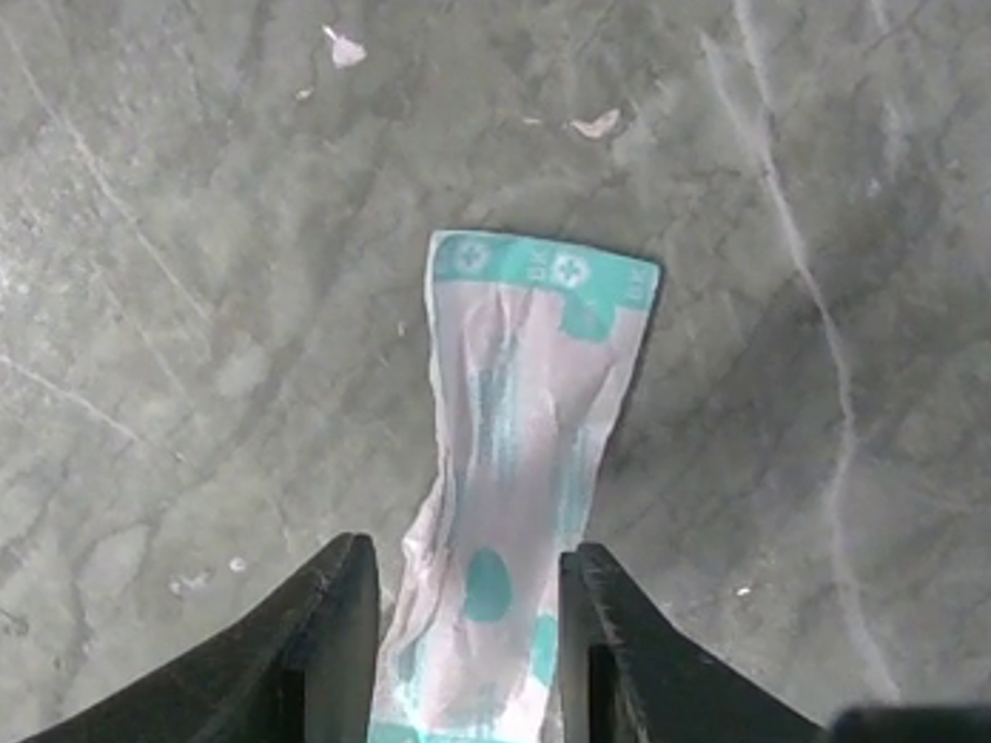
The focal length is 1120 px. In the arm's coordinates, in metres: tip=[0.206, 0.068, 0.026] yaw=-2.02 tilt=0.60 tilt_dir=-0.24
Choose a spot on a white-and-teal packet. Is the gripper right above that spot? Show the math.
White-and-teal packet: pixel (536, 323)
Where the gripper would land: (506, 512)
Error right in the picture ≈ 0.004 m
Error up in the picture ≈ 0.028 m
Picture right, in the arm's axes = (cos(yaw), sin(yaw)) = (cos(-2.02), sin(-2.02)) = (-0.434, -0.901)
Picture up, in the arm's axes = (-sin(yaw), cos(yaw)) = (0.901, -0.434)
Move = error right × picture right + error up × picture up = 0.004 × (-0.434, -0.901) + 0.028 × (0.901, -0.434) = (0.023, -0.016) m
New position = tip + move = (0.206, 0.068) + (0.023, -0.016) = (0.229, 0.052) m
Length of the move = √(0.023² + (-0.016)²) = 0.028 m
Lined up (within 0.02 m)? 0.028 ≥ 0.02, so no
